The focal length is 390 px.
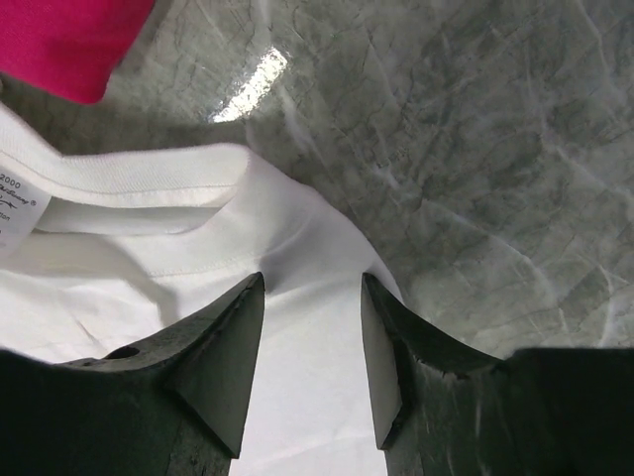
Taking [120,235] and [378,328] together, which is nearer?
[378,328]

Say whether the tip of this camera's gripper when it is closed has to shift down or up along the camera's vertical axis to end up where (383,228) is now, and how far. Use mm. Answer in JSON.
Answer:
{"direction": "up", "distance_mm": 21}

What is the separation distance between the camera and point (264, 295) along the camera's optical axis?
14.9 centimetres

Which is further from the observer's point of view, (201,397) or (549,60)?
(549,60)

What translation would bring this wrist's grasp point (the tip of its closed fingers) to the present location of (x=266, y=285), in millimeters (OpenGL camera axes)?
(-19, -2, -12)

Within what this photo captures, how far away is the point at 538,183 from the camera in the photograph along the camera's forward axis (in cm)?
11.8

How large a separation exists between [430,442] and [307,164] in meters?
0.090

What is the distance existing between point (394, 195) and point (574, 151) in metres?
0.053

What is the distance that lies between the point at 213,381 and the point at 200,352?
1.1cm

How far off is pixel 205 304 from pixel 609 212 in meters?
0.159

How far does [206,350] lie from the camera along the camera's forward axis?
0.081 metres

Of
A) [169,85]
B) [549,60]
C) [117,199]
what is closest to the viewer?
[549,60]

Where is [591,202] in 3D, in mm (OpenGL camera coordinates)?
(82, 10, -119)

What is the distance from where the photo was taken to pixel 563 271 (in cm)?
13.4

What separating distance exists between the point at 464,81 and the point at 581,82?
3.0 centimetres

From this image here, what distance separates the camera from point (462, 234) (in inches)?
5.21

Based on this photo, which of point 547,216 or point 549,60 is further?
point 547,216

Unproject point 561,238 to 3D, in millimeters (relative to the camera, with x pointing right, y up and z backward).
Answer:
(78, -1, -127)

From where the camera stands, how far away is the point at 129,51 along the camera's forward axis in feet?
0.382

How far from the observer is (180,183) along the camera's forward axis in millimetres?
139

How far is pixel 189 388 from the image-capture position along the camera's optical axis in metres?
0.071

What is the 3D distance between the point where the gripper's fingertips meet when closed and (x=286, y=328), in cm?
3.9

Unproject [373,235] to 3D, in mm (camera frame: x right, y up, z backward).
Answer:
(17, 0, -139)

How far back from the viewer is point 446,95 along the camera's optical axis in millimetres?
109

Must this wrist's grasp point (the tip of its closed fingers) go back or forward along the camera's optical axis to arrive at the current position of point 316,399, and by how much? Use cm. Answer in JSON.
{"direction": "forward", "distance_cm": 5.8}

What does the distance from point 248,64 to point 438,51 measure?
54mm

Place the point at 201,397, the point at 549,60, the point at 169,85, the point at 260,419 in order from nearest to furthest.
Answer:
the point at 201,397 < the point at 549,60 < the point at 169,85 < the point at 260,419
